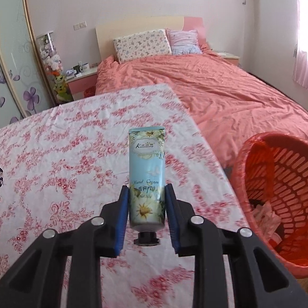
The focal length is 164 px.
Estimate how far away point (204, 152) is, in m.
0.235
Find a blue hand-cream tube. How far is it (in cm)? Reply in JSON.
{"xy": [147, 180], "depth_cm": 11.6}
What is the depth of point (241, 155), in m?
0.231
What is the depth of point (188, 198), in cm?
18.5
